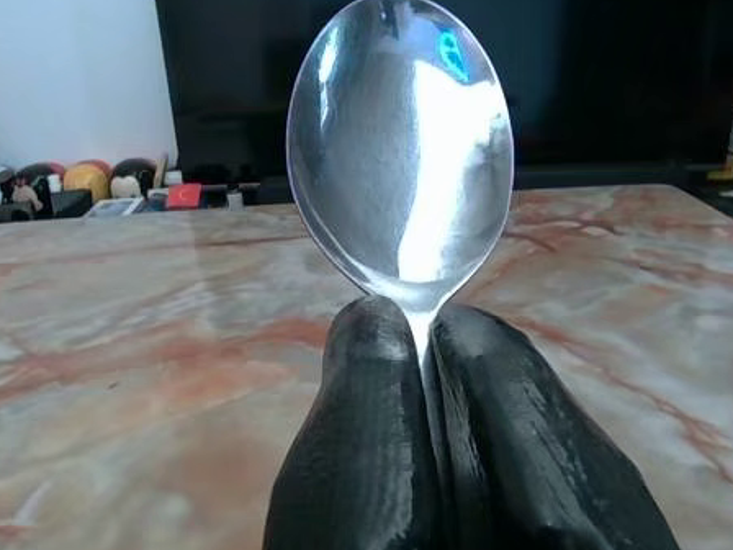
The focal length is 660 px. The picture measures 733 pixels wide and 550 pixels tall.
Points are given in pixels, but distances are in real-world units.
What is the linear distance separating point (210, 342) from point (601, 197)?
48.9 cm

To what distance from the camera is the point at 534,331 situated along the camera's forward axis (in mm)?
442

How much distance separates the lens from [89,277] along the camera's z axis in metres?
0.60

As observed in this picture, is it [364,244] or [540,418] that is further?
[364,244]

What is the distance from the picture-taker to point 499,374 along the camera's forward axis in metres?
0.07

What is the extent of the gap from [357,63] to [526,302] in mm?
389

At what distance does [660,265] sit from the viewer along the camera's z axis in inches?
21.21

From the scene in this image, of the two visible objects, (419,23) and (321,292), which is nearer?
(419,23)

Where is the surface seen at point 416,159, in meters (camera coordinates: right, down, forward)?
(0.009, -0.020, 0.116)

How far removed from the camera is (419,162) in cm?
11.6

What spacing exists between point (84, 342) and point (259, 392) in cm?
16.1

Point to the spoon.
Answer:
(400, 138)

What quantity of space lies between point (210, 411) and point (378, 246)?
0.29m

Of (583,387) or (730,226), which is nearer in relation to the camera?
(583,387)

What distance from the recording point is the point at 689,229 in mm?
618

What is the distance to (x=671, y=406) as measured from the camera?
0.35m

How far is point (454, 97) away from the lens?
11.8cm

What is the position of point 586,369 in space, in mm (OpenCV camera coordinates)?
(130, 56, 392)
